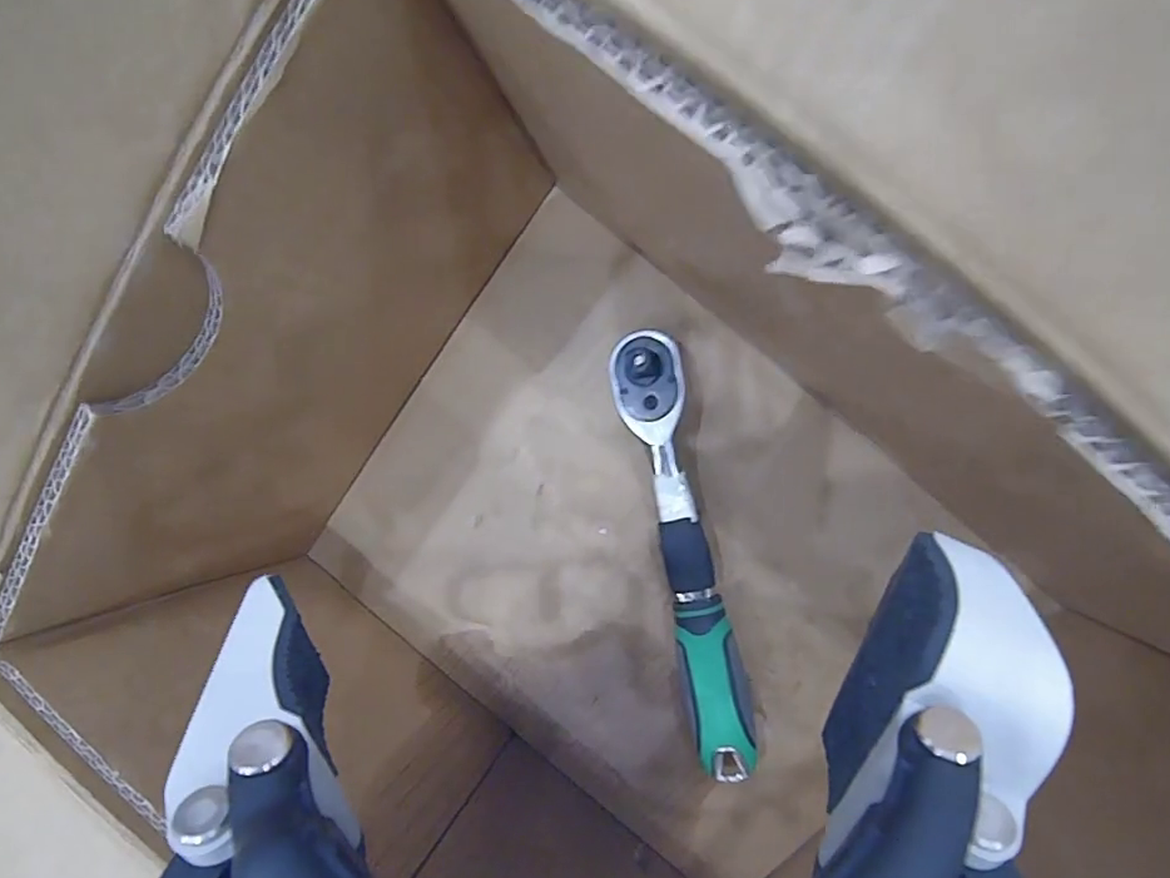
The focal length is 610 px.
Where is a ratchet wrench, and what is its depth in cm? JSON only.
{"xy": [685, 568], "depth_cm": 25.8}
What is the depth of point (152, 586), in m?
0.21
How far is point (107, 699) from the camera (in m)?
0.18
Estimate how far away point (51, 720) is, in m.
0.16
